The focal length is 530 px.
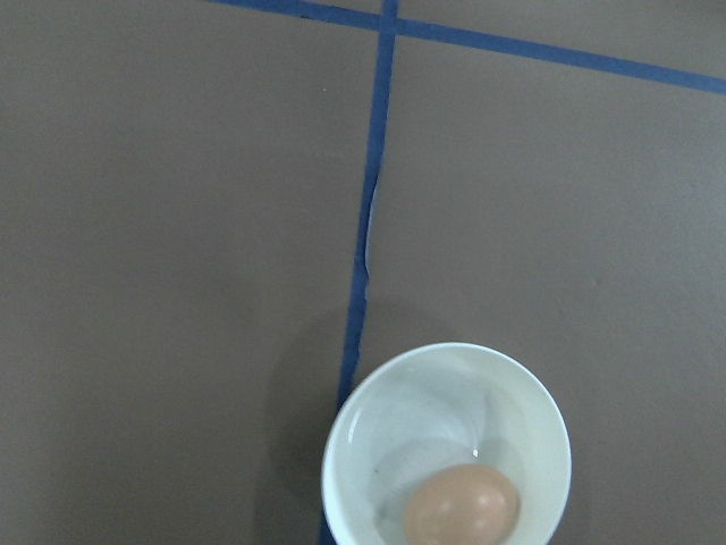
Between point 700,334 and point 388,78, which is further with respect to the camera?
point 700,334

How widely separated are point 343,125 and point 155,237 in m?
0.118

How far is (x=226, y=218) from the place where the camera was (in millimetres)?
283

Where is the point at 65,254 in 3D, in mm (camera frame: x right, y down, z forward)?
(-152, -11, 269)

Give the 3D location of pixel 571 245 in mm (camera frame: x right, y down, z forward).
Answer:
(124, -18, 314)

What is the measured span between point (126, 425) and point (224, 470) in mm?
55

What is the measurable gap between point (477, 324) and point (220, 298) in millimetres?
144

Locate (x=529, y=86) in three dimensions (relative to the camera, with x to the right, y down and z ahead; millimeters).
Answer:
(99, -112, 314)

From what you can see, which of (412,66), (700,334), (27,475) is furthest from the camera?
(700,334)

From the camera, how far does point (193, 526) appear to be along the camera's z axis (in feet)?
0.895

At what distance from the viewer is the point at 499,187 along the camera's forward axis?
30.8cm

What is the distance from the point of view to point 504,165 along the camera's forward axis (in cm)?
30.9

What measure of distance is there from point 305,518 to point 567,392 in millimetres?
165

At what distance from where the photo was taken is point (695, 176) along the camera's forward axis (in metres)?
0.330

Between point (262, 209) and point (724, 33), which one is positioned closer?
point (262, 209)

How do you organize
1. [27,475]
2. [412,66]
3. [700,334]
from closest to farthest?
1. [27,475]
2. [412,66]
3. [700,334]

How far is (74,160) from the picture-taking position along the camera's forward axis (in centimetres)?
27.1

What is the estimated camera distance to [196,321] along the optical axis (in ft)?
0.912

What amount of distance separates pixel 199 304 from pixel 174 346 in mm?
25

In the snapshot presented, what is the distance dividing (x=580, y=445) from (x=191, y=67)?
1.004 ft

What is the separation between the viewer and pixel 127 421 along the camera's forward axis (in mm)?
270

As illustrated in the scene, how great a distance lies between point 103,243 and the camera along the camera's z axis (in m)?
0.272

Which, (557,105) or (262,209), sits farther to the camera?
(557,105)
